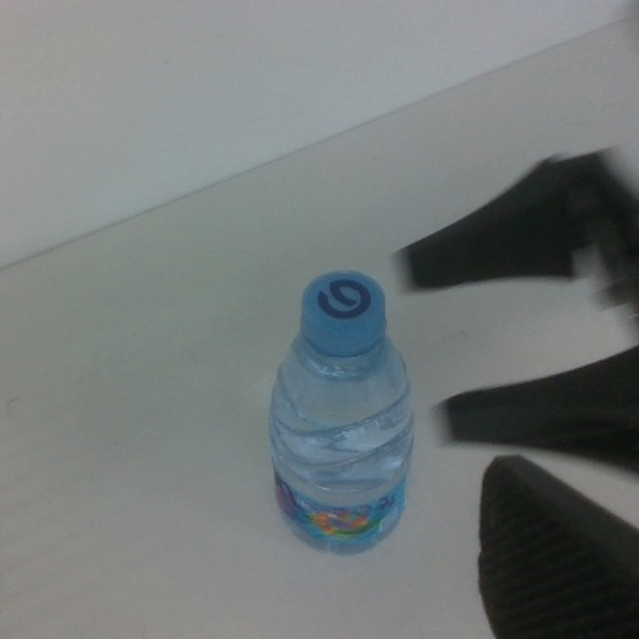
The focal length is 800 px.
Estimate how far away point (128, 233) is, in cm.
60.2
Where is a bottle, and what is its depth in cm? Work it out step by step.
Position in the image: (341, 418)
Opposite edges: (270, 411), (412, 411)
Span in the image = 412 − 270 = 142 px
Real span ≈ 6.1 cm
Distance from the camera = focal length × real span ÷ span in the image = 800 × 6.1 ÷ 142 = 34.4 cm
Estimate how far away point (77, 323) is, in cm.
54.4
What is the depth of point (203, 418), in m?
0.477
